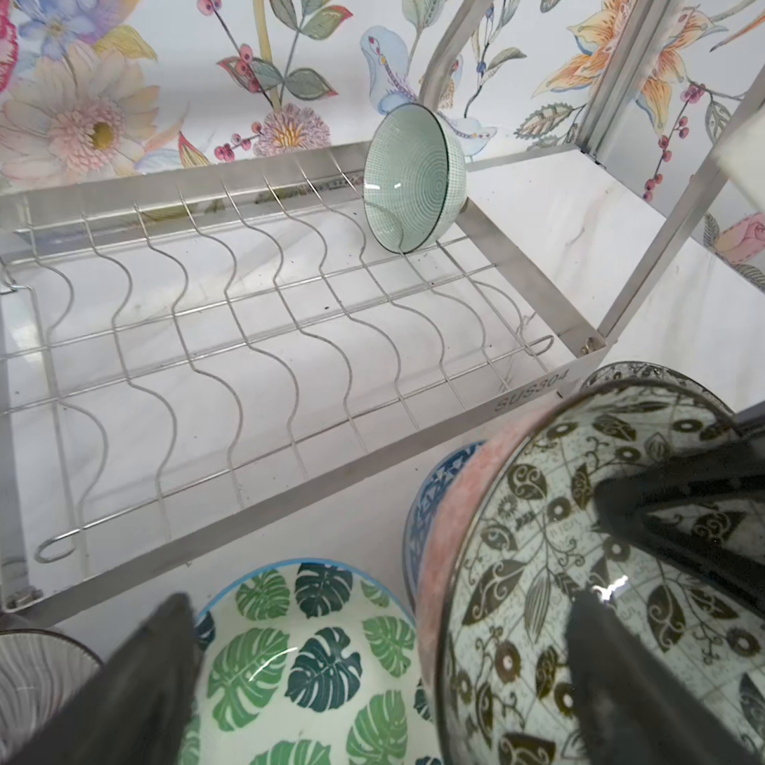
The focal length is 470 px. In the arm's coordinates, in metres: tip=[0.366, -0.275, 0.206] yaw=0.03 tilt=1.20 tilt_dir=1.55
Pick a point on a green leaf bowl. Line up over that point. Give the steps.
Green leaf bowl: pixel (298, 671)
Going straight down, the gripper lands at: (327, 729)
Error right in the picture ≈ -0.016 m
Error up in the picture ≈ 0.022 m
Picture right, in the arm's axes = (cos(yaw), sin(yaw)) = (cos(0.03), sin(0.03)) = (1.000, 0.030)
Picture up, in the arm's axes = (-sin(yaw), cos(yaw)) = (-0.030, 1.000)
Move = error right · picture right + error up · picture up = -0.016 · (1.000, 0.030) + 0.022 · (-0.030, 1.000) = (-0.017, 0.022) m
Target = tip + move = (0.366, -0.275) + (-0.017, 0.022) = (0.349, -0.253) m
Distance to move = √((-0.017)² + 0.022²) = 0.028 m
Lined up before moving (within 0.02 m)? 0.028 ≥ 0.02, so no
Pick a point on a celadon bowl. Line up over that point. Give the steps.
Celadon bowl: pixel (412, 175)
Going straight down, the gripper lands at: (327, 729)
Error right in the picture ≈ 0.047 m
Error up in the picture ≈ 0.363 m
Picture right, in the arm's axes = (cos(yaw), sin(yaw)) = (cos(0.03), sin(0.03)) = (1.000, 0.030)
Picture up, in the arm's axes = (-sin(yaw), cos(yaw)) = (-0.030, 1.000)
Move = error right · picture right + error up · picture up = 0.047 · (1.000, 0.030) + 0.363 · (-0.030, 1.000) = (0.036, 0.364) m
Target = tip + move = (0.366, -0.275) + (0.036, 0.364) = (0.402, 0.089) m
Distance to move = √(0.036² + 0.364²) = 0.366 m
Lined up before moving (within 0.02 m)? 0.366 ≥ 0.02, so no
